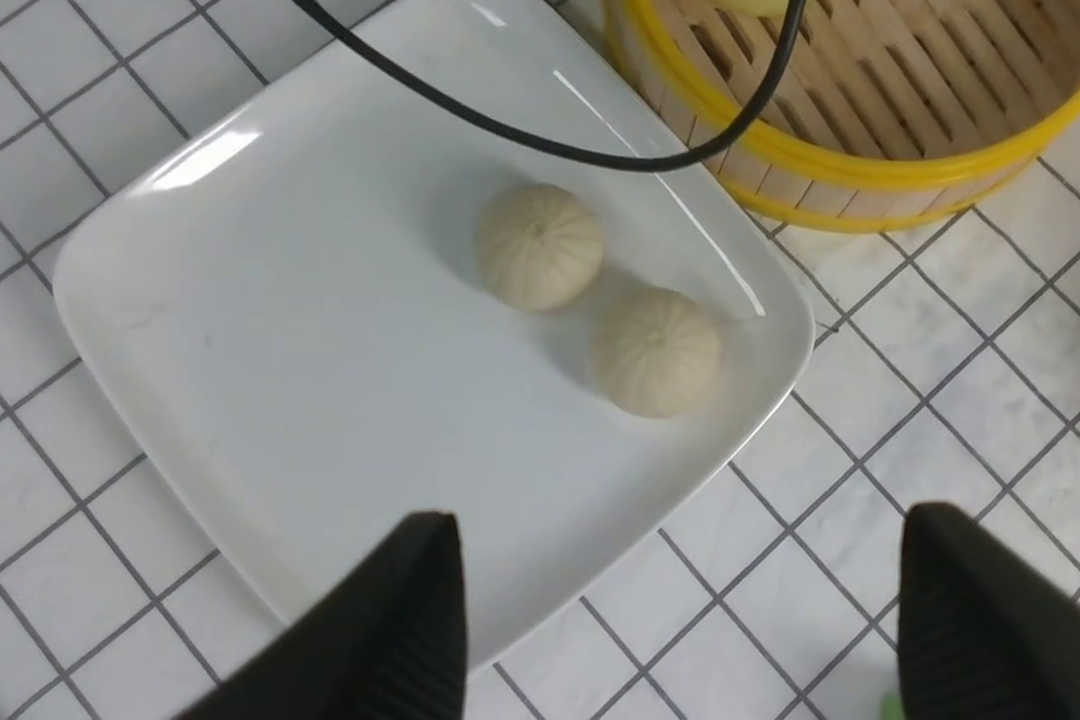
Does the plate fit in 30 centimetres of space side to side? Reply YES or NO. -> YES
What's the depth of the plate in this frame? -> about 44 centimetres
